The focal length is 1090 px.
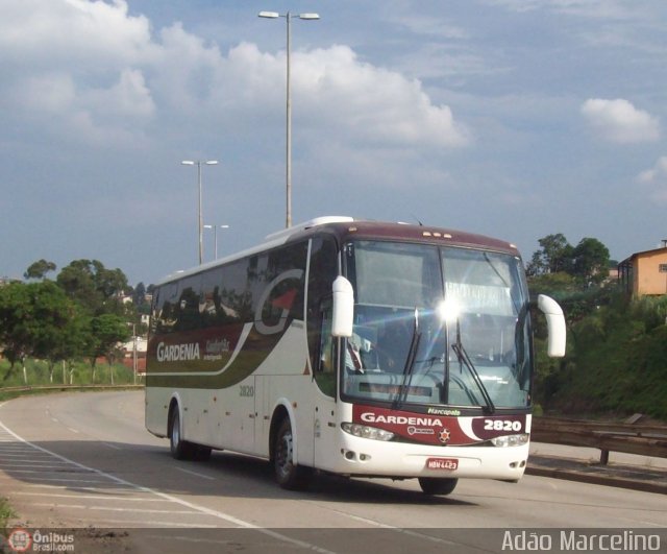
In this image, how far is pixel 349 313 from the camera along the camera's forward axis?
13.0 meters

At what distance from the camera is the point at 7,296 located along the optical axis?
74750 mm

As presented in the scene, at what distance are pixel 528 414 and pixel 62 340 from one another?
2584 inches

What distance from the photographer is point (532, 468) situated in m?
20.4

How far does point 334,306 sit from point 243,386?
211 inches

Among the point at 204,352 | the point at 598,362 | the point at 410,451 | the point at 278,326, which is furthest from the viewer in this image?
the point at 598,362

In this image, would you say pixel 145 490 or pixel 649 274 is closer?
pixel 145 490

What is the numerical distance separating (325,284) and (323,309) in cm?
34

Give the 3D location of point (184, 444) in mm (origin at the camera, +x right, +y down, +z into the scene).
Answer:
(-2989, 3377, 22031)

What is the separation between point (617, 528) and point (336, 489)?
5.10 metres

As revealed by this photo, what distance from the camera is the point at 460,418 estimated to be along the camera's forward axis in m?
13.8

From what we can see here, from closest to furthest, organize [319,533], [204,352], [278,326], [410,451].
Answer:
1. [319,533]
2. [410,451]
3. [278,326]
4. [204,352]

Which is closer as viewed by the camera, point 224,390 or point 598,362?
point 224,390

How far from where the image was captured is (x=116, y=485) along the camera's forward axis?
52.6 ft

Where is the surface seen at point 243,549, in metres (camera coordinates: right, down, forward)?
(-0.84, 2.54, 10.23)

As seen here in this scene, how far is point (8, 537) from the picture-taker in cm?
973

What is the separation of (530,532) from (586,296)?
2506 inches

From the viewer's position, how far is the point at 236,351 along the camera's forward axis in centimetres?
1853

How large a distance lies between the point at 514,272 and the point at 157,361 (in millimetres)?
11911

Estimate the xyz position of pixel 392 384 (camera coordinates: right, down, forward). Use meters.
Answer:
(0.73, 1.34, 13.66)

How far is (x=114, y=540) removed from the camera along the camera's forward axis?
34.7 feet

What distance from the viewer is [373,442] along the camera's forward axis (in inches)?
533

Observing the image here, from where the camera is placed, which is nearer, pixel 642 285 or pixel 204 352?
pixel 204 352
